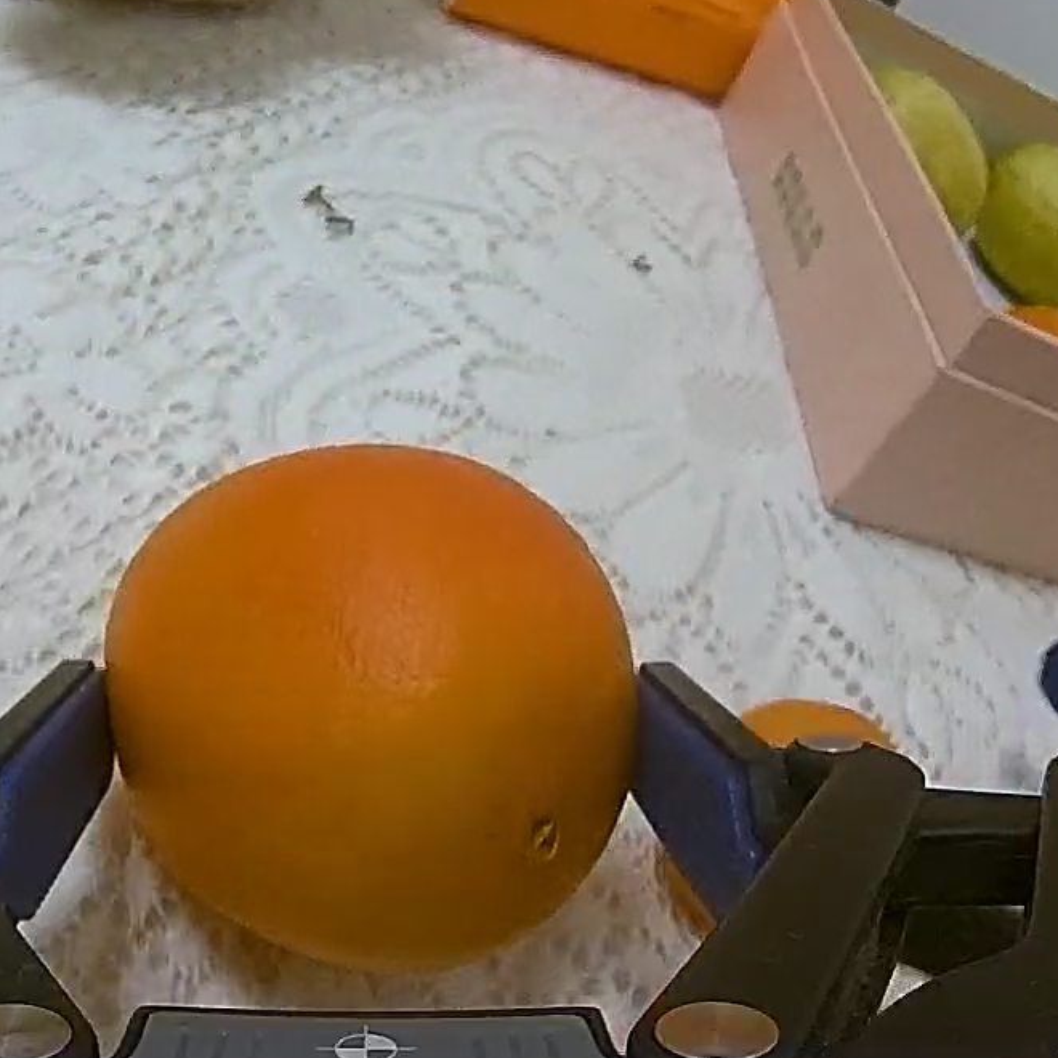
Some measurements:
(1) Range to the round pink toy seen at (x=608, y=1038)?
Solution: No round pink toy visible
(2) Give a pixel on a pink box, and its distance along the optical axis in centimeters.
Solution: (x=887, y=334), 27 cm
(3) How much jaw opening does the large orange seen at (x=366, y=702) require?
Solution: About 6 cm
